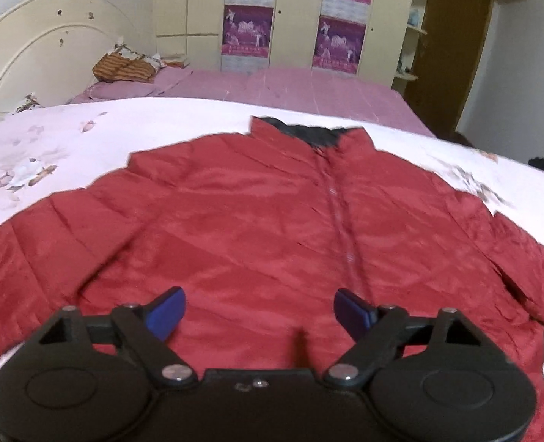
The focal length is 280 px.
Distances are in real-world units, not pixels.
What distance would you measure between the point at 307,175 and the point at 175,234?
0.16m

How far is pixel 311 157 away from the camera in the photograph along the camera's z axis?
0.34 metres

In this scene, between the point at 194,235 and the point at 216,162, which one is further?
the point at 216,162

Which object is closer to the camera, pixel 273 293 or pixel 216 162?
pixel 273 293

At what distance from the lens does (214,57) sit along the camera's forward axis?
188.6cm

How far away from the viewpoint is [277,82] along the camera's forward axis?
1.40 m

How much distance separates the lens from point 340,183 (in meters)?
0.31

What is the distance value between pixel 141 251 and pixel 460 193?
1.284 ft

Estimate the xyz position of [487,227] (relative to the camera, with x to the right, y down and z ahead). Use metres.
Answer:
(0.274, 0.006, 0.286)

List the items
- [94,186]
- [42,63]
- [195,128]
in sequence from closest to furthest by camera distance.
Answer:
[94,186] → [195,128] → [42,63]

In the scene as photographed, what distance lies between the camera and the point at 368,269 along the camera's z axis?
0.22 meters

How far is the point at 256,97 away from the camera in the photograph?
123.6 centimetres

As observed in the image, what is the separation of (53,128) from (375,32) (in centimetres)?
218.3

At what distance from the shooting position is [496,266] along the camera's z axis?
0.24 m

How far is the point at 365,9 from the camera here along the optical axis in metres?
1.59

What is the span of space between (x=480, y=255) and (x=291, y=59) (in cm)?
208.4

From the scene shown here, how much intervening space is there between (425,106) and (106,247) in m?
3.06

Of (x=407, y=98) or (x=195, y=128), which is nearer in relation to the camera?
(x=195, y=128)

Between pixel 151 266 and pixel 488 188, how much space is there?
0.53 metres

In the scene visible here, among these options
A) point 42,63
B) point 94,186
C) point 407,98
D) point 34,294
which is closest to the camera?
point 34,294

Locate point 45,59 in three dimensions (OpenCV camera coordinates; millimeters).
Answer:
(-903, -662, 730)

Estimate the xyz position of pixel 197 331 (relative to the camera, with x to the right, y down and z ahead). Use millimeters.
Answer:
(-45, 67, 161)

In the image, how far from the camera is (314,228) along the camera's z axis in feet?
0.82
